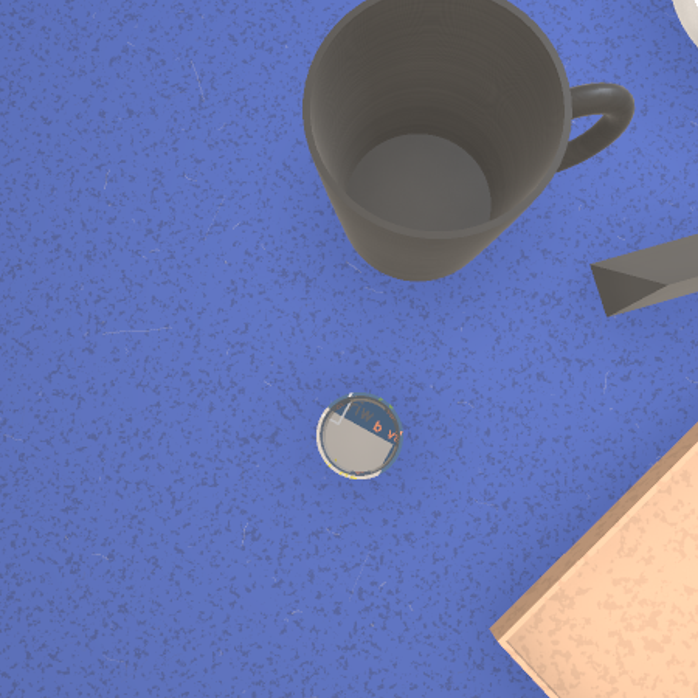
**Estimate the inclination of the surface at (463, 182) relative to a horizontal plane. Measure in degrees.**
roughly 0°

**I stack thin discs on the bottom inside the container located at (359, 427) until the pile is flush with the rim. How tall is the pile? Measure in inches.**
roughly 1 inch

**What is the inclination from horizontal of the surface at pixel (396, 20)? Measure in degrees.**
roughly 85°

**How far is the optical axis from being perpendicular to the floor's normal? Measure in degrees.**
roughly 82°

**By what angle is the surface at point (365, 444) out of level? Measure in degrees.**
roughly 0°

